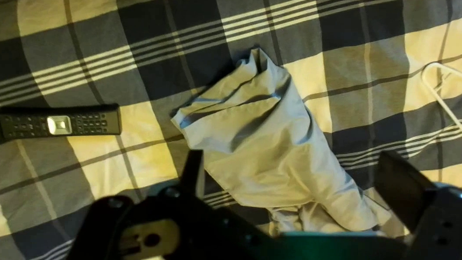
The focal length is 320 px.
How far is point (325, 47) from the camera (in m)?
0.549
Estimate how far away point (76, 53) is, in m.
0.517
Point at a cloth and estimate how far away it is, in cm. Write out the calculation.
Position in the image: (247, 121)
Endpoints: (231, 195), (322, 133)
Apparent span = sqrt((322 - 231)^2 + (195 - 133)^2) = 110 px
Actual span ≈ 19.8 cm
Distance = focal length * actual span / apparent span = 320 * 19.8 / 110 = 57.6 cm
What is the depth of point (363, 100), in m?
0.591
